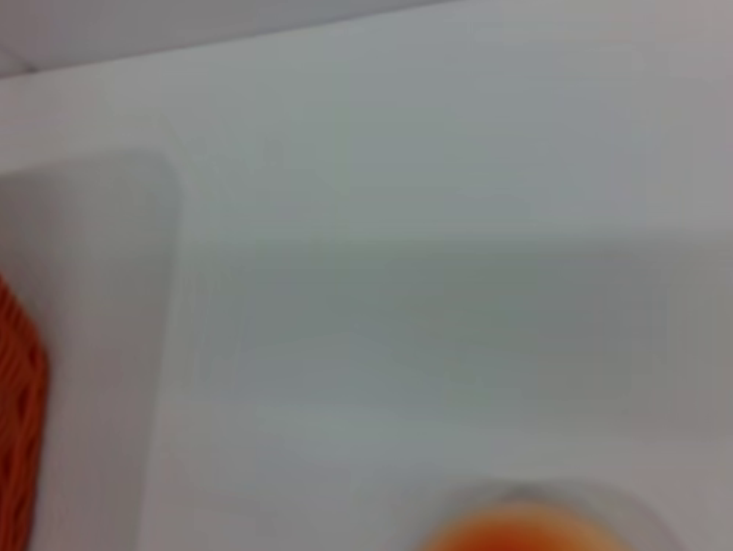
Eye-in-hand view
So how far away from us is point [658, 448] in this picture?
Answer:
~23.3 cm.
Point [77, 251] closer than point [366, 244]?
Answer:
No.
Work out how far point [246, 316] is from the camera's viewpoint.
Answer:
~30.5 cm.
